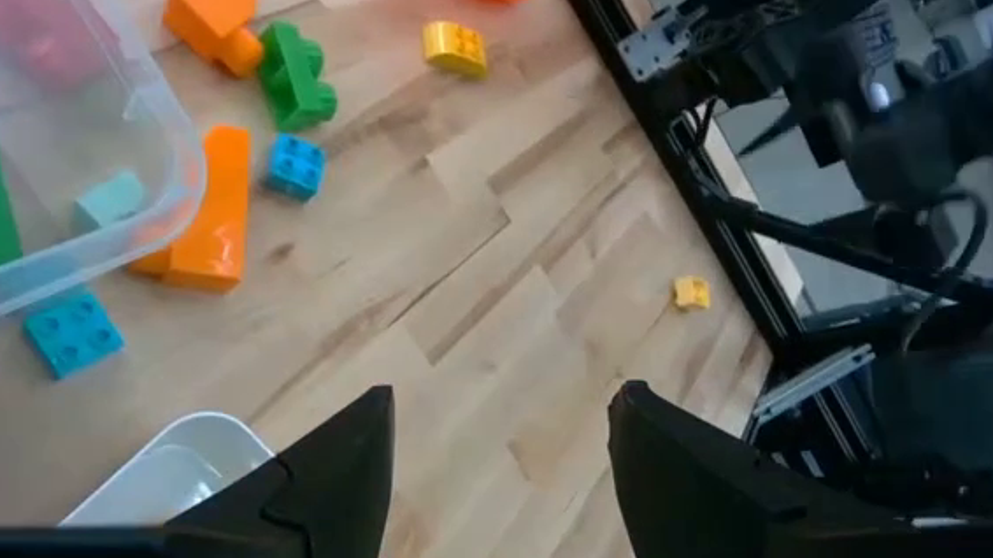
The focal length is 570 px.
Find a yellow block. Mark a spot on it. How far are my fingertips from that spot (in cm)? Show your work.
Where the fingertips would meet: pixel (501, 406), depth ≈ 11.0 cm
Yellow block: pixel (453, 41), depth ≈ 48.5 cm
Ahead = object depth − fingertip depth = 48.5 − 11.0 = 37.5 cm
Right of the fingertips ≈ -0.6 cm
Down from the fingertips ≈ -24.7 cm
Straight-line distance = √(ahead² + right² + down²) = √(37.5² + (-0.6)² + (-24.7)²) = 44.9 cm
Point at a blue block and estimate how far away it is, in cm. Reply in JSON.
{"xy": [71, 330], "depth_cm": 27.5}
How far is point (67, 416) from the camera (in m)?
0.282
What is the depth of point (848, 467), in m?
0.762
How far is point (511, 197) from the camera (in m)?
0.510
